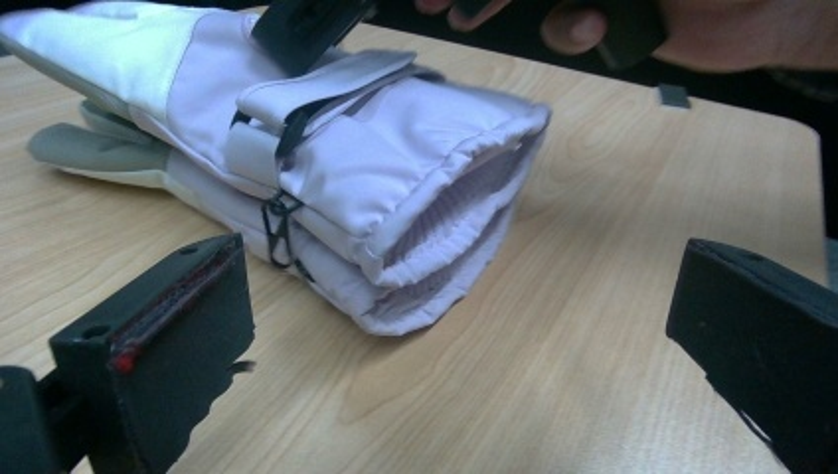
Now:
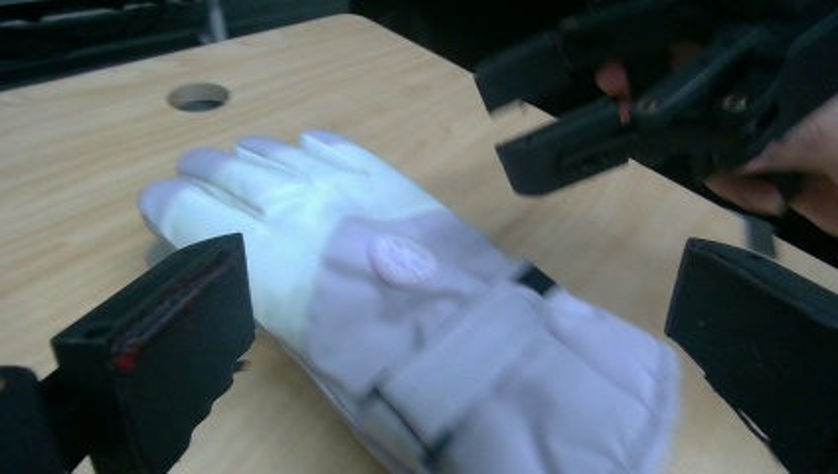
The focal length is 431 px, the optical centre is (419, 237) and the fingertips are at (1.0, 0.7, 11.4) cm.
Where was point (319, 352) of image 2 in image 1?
[180, 110]
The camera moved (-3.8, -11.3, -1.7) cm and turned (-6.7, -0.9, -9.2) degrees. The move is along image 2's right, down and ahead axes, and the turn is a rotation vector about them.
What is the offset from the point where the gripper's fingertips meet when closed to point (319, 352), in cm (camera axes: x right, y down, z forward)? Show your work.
Match in image 1: (180, 110)
Lens distortion: small
Corrected for the turn = (180, 110) rotated by (6.7, 0.9, 9.2) degrees = (206, 16)
Shift in y = 16 - 352 = -336 px
Pixels from centre = 16 - 237 = -221 px
Depth = (focal length * move down - pixels from centre * move ahead) / shift = (431 * (-11.3) - (-221) * (-1.7)) / (-336) = (-4870.3 - 375.7) / (-336) = -5246 / (-336) = 15.6 cm
Right of the camera = (x - centre x) * depth / focal length = (319 - 419) * 15.6 / 431 = -3.6 cm
Down from the camera = (y - centre y) * depth / focal length = (352 - 237) * 15.6 / 431 = 4.2 cm
Offset = (right, down, depth) - fingertips = (-3.6, 4.2, 15.6) - (1.0, 0.7, 11.4) = (-4.6, 3.5, 4.2) cm
Between the fingers? no
